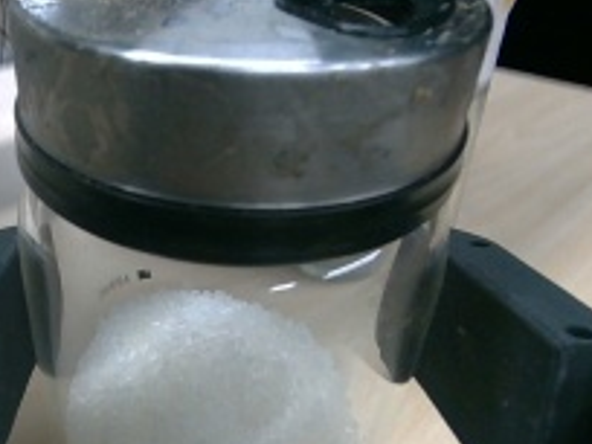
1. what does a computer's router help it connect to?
a network, like the internet
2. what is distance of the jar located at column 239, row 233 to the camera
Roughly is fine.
Around 6 centimetres.
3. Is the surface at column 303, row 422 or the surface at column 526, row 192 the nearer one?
The surface at column 303, row 422 is the nearer one.
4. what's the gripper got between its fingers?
a clear jar with a metal lid
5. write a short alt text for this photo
a clear jar with a metal lid and white grains inside, between two dark gripper fingers.
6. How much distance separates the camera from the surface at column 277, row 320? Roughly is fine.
That's 7 centimetres.
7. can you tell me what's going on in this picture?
a close-up shows dark gripper fingers on either side of a see-through container of white grains, with a pale wood-look surface behind it.
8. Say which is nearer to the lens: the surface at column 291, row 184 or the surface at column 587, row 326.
The surface at column 291, row 184.
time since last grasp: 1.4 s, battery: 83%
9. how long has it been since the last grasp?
1.4 s
